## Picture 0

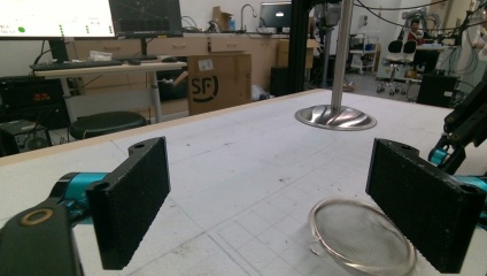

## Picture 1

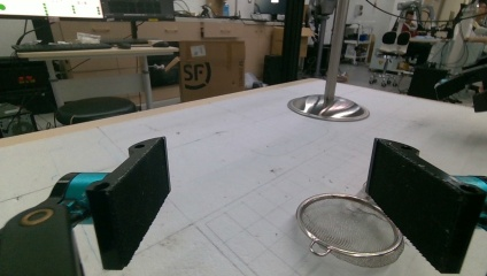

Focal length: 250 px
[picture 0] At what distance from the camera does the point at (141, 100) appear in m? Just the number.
1.90
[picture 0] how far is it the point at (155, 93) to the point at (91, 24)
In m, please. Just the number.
0.59
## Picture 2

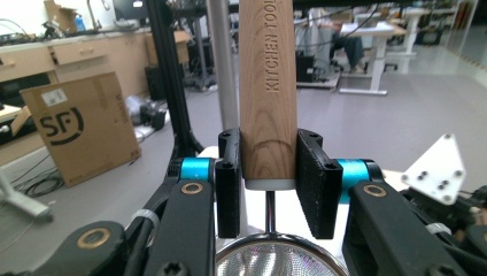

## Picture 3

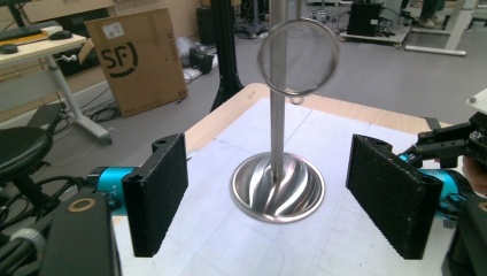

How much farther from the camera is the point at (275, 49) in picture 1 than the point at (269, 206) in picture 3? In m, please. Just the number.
2.95
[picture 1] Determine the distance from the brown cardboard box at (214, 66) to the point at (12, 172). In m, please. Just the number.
1.77
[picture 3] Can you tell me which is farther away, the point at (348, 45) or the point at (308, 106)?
point at (348, 45)
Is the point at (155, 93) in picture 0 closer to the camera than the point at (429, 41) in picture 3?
yes
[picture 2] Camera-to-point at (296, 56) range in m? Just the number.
2.95
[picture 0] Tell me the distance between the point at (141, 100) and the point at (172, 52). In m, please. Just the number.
0.82
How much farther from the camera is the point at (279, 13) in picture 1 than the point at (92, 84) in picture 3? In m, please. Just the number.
1.08
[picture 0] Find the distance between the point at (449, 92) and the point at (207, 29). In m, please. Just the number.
2.72
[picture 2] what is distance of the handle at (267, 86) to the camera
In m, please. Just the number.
0.10
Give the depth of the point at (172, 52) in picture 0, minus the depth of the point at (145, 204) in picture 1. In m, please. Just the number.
2.41
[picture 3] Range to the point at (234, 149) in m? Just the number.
0.47
